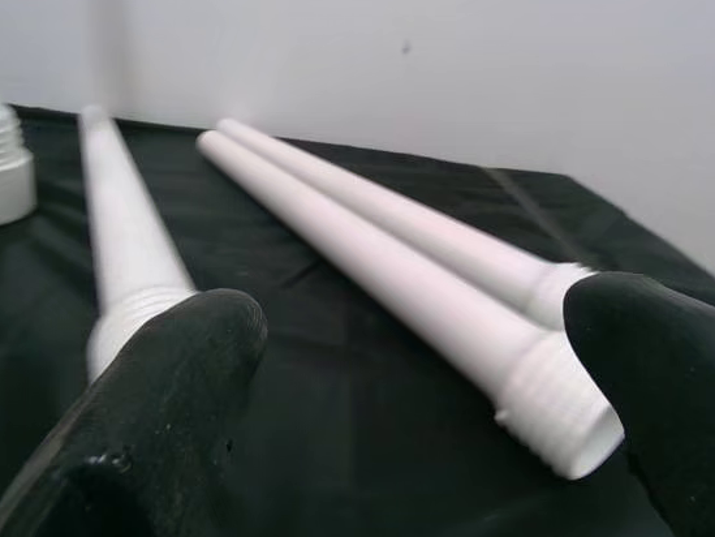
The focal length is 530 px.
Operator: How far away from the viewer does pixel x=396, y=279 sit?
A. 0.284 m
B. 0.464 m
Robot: A
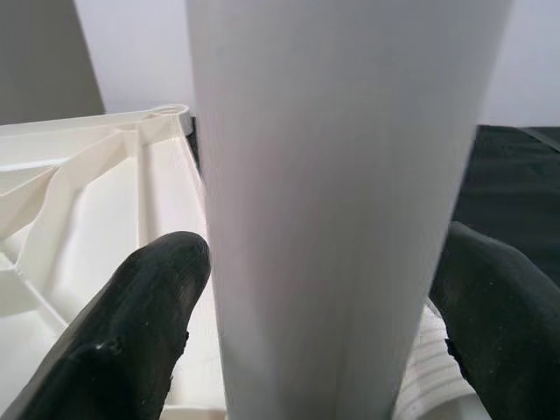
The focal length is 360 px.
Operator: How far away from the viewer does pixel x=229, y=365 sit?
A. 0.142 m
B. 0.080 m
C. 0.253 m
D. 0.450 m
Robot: B
